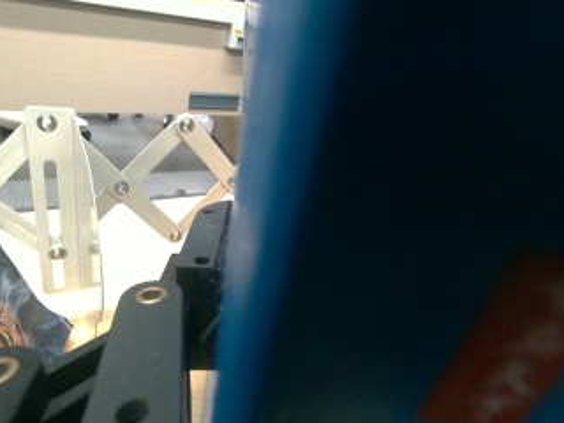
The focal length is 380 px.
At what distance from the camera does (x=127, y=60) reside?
1.30 meters

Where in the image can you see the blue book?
(429, 221)

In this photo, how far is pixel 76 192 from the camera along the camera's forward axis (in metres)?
0.22

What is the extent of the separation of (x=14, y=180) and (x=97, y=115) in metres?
0.81

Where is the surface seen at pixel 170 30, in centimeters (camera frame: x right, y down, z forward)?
(-39.4, -63.6, 131.1)

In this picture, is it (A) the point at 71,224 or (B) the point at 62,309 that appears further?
(B) the point at 62,309

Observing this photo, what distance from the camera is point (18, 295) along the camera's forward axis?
8.41 inches

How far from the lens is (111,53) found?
1258 mm

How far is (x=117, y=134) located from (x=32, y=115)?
6.426ft

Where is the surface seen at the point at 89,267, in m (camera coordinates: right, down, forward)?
(-0.131, 0.038, 0.250)

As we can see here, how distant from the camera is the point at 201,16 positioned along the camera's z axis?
133.8 centimetres

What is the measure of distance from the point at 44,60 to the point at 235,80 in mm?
682

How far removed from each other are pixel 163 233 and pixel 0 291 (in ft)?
0.35

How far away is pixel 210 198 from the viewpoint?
0.940ft

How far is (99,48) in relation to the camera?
1.23 meters

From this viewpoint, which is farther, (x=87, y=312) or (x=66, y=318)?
(x=87, y=312)

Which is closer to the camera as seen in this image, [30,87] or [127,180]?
[127,180]

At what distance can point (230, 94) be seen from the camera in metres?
1.56
